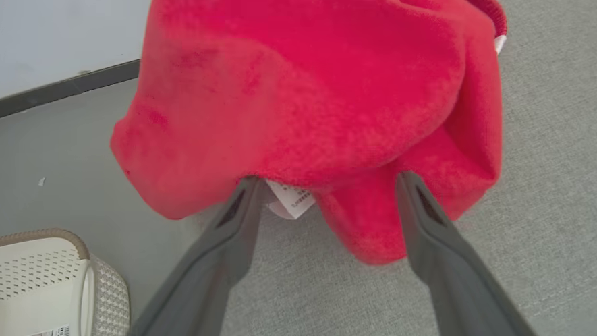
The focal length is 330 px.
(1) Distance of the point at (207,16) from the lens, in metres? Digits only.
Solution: 0.120
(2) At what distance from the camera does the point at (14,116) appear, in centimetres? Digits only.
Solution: 72.6
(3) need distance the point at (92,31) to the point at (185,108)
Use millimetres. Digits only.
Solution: 728
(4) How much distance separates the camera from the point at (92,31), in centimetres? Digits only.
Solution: 69.8
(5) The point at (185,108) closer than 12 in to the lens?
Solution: yes
